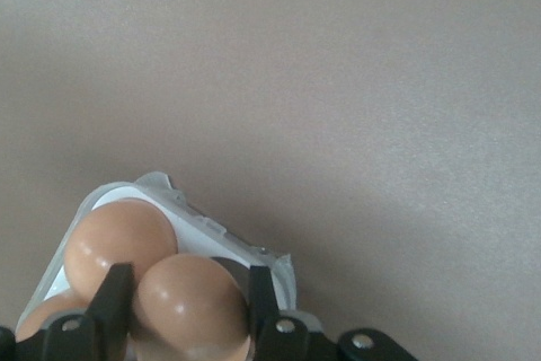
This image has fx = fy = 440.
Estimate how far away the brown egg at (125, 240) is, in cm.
16.2
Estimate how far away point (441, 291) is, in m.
0.178
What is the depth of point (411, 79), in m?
0.192
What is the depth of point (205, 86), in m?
0.220
